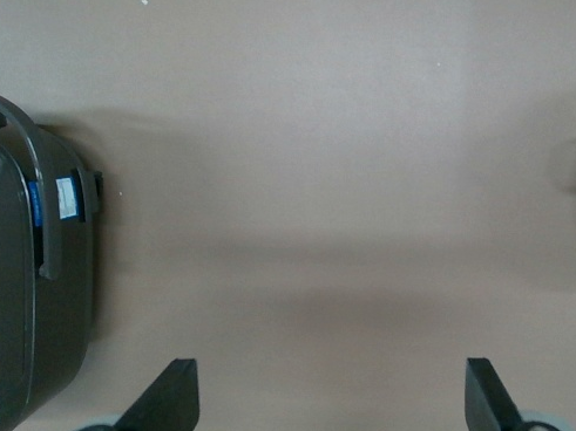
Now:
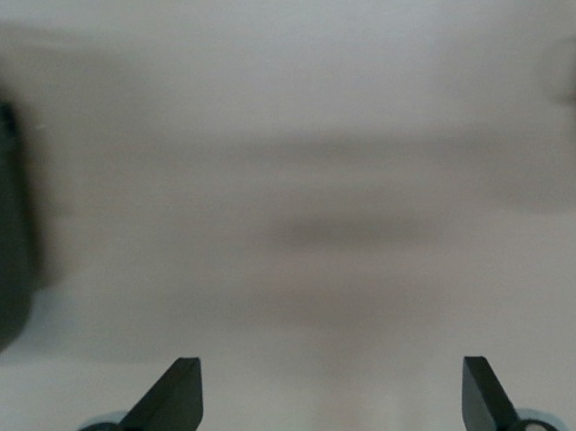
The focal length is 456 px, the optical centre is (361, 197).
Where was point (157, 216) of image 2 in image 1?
[209, 277]
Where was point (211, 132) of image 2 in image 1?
[266, 205]
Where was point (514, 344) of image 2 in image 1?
hidden
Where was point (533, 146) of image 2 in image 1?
[546, 230]
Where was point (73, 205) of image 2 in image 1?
[136, 264]
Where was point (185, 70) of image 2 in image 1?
[250, 153]
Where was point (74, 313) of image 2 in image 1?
[118, 366]
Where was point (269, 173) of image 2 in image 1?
[312, 244]
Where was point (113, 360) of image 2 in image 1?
hidden
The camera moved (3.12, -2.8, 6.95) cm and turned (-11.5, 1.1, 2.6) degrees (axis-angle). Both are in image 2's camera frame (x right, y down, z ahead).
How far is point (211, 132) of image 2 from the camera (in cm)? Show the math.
In image 1: (266, 205)
Lens distortion: small
With the camera's turn undone = (266, 205) rotated by (11.5, -1.1, -2.6) degrees = (254, 117)
Shift in x = 254 − 211 = 43 px
Pixels from centre = 254 − 361 = -107 px
Depth = (focal length × move right − pixels from centre × move ahead) / shift = (456 × 3.12 − (-107) × 6.95) / 43 = (1422.72 − (-743.65)) / 43 = 2166.37 / 43 = 50.4 cm
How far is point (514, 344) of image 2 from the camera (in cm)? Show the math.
In image 1: hidden, so can't triangulate
Estimated depth ≈ 59.5 cm
